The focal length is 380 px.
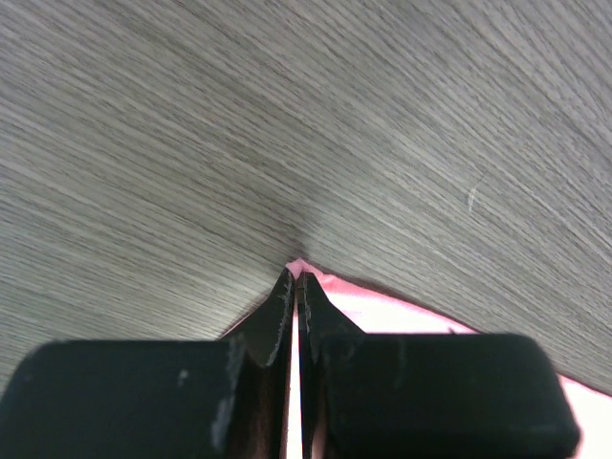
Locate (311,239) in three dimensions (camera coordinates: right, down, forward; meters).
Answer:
(0.002, 0.003, 0.147)

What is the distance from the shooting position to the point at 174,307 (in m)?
0.154

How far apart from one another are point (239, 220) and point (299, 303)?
0.047m

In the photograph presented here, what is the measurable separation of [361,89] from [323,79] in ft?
0.043

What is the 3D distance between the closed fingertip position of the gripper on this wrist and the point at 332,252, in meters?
0.017

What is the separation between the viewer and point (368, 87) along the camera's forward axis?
0.121 metres

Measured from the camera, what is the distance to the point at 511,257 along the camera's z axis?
16.6 centimetres

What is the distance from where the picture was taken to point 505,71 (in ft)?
0.408

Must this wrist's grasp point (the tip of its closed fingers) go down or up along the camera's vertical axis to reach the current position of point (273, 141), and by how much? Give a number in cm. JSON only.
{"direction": "up", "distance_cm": 4.8}

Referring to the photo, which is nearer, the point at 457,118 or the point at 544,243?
the point at 457,118

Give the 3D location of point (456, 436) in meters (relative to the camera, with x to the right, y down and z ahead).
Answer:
(0.012, 0.016, 0.030)

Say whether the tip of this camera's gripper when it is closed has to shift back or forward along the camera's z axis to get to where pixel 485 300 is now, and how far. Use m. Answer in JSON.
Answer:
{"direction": "forward", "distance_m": 0.028}

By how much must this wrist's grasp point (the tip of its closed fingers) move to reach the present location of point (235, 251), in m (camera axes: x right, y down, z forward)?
(-0.024, -0.011, -0.005)

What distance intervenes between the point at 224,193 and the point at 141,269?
4.5 centimetres

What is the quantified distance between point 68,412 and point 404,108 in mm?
123

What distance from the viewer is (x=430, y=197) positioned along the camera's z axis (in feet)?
0.475

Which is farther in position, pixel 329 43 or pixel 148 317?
pixel 148 317

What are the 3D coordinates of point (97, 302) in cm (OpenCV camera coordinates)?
(-8.3, 2.8, 14.8)

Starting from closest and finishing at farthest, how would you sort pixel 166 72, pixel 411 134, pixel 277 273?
pixel 166 72 → pixel 411 134 → pixel 277 273

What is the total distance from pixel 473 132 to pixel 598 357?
172 millimetres

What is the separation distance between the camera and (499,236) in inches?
6.27

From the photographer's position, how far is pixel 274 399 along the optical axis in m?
0.052

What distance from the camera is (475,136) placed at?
135mm

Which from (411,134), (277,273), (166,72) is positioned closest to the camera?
(166,72)

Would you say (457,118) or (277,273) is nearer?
(457,118)

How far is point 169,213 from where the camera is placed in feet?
0.437
